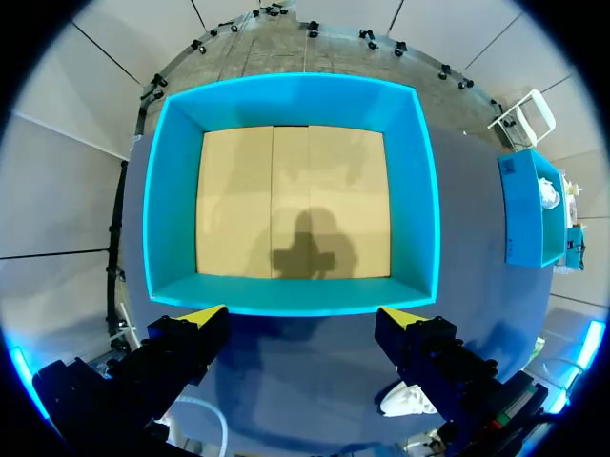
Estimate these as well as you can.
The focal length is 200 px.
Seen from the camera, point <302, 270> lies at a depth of 34 centimeters.
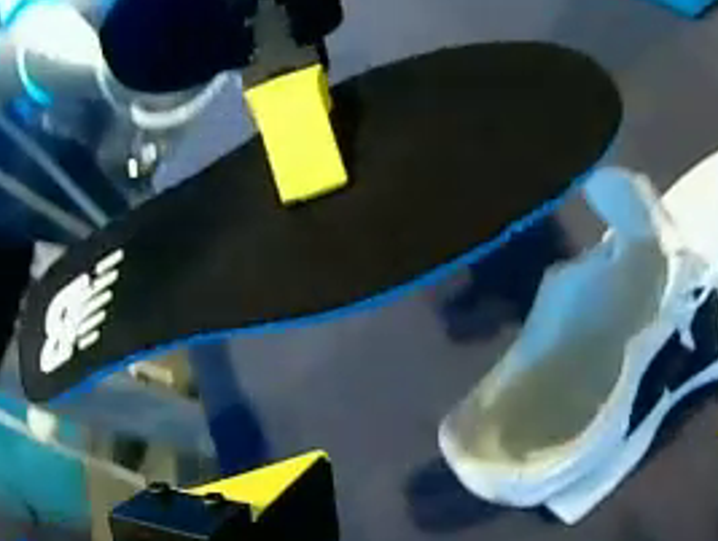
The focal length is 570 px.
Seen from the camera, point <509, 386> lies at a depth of 31 centimeters.
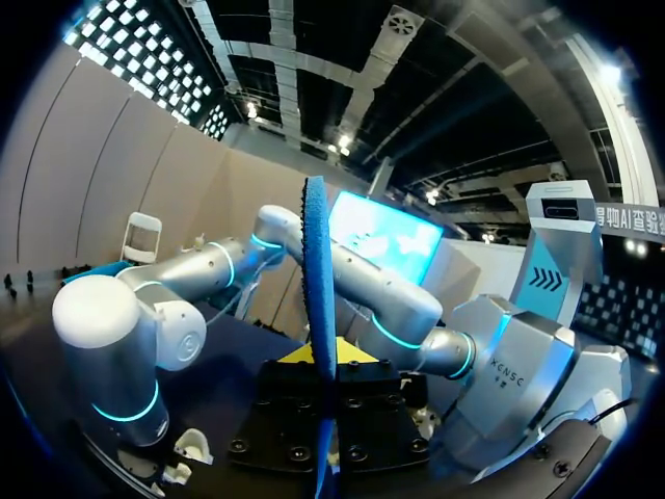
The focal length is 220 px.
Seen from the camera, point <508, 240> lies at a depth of 658 centimeters.
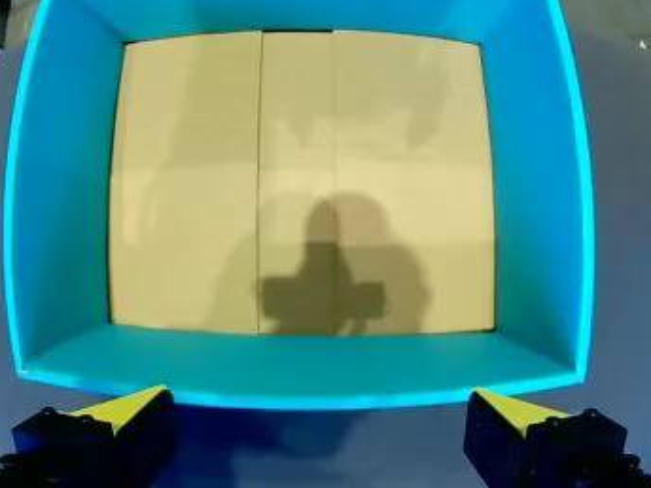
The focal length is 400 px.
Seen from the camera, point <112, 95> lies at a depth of 32 centimeters.
